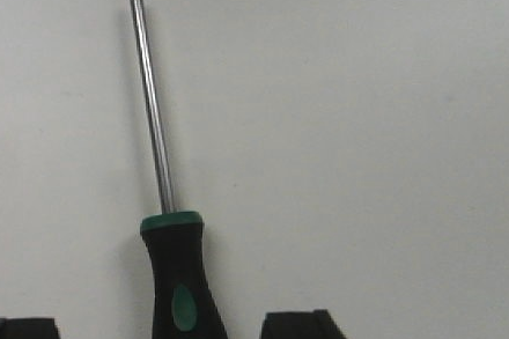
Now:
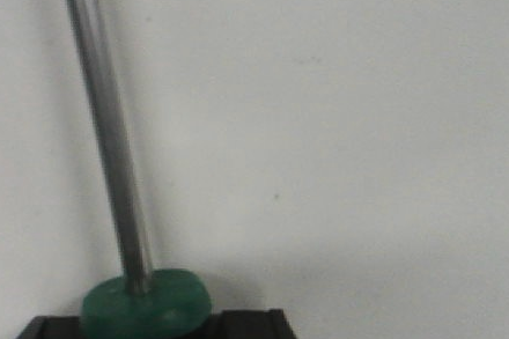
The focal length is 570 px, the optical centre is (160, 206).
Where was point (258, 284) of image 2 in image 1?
[242, 240]
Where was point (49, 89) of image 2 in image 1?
[143, 140]
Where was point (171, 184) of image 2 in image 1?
[199, 186]
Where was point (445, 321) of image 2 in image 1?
[343, 266]
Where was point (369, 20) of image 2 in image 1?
[290, 115]
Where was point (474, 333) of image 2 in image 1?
[360, 274]
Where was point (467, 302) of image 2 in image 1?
[354, 256]
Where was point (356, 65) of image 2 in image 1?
[286, 134]
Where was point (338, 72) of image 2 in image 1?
[278, 137]
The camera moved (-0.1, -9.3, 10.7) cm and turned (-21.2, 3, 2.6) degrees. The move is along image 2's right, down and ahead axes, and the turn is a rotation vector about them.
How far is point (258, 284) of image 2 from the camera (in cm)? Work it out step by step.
Match in image 1: (242, 240)
Lens distortion: small
Without the rotation = (242, 240) rotated by (21.2, -3, -2.6) degrees = (211, 20)
Parallax in y = 20 − 284 = -264 px
Pixels from centre = 20 − 206 = -186 px
Depth = (focal length × move down − pixels from centre × move ahead) / parallax = (570 × (-9.3) − (-186) × 10.7) / (-264) = (-5301 − (-1990.2)) / (-264) = -3310.8 / (-264) = 12.5 cm
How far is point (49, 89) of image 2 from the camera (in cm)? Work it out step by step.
Match in image 1: (143, 140)
Lens distortion: small
Without the rotation = (143, 140) rotated by (21.2, -3, -2.6) degrees = (100, -93)
Parallax in y = -93 − 89 = -182 px
Pixels from centre = -93 − 206 = -299 px
Depth = (focal length × move down − pixels from centre × move ahead) / parallax = (570 × (-9.3) − (-299) × 10.7) / (-182) = (-5301 − (-3199.3)) / (-182) = -2101.7 / (-182) = 11.5 cm
